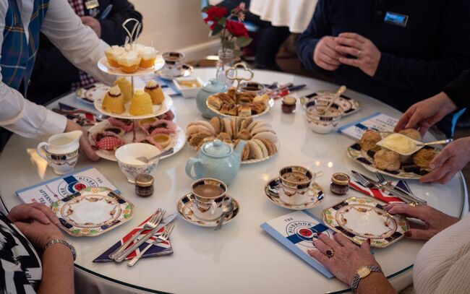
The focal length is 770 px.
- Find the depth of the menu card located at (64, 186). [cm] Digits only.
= 173.9
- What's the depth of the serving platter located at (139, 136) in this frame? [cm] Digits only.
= 196.3
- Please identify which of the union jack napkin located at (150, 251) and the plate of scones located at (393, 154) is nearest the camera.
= union jack napkin
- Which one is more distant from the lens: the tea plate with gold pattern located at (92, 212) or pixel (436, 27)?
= pixel (436, 27)
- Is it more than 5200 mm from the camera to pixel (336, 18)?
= no
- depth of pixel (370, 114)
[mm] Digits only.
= 2182
